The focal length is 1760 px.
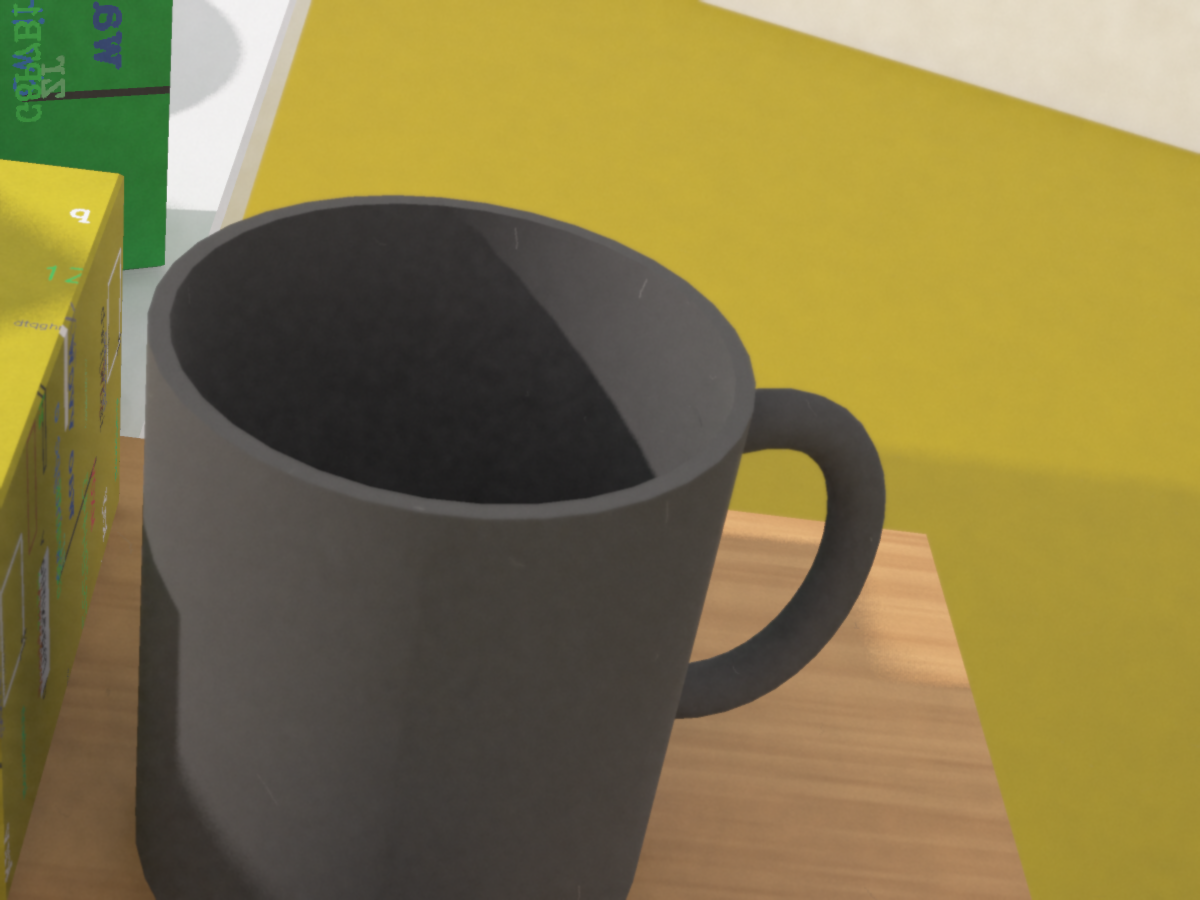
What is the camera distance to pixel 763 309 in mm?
2167

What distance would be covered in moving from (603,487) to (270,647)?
0.09 m

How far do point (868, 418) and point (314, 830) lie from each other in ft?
5.84

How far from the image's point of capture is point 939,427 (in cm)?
200.5

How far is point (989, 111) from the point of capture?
2.85 meters

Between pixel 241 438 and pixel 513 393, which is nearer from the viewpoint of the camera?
pixel 241 438

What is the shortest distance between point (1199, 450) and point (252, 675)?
196.6 cm

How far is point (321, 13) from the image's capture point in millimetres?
2722

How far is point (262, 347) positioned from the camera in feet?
0.94

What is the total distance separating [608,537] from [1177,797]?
4.745 ft

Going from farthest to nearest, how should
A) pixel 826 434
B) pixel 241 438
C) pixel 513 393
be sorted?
pixel 513 393 → pixel 826 434 → pixel 241 438

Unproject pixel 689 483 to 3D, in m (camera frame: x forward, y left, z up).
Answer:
(0.235, -0.012, -0.004)

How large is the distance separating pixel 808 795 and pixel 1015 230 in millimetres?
2251

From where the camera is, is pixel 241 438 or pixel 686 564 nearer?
pixel 241 438

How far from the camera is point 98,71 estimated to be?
1.372ft

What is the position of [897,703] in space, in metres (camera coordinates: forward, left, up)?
(0.358, -0.060, -0.051)

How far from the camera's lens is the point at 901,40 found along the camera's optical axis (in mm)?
2951

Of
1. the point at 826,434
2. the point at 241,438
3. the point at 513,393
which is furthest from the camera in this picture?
the point at 513,393

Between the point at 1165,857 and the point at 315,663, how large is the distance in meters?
1.39

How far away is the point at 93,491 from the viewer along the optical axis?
33.0 centimetres

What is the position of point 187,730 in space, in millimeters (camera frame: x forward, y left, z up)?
(258, 60, -41)

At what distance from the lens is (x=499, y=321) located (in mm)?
300
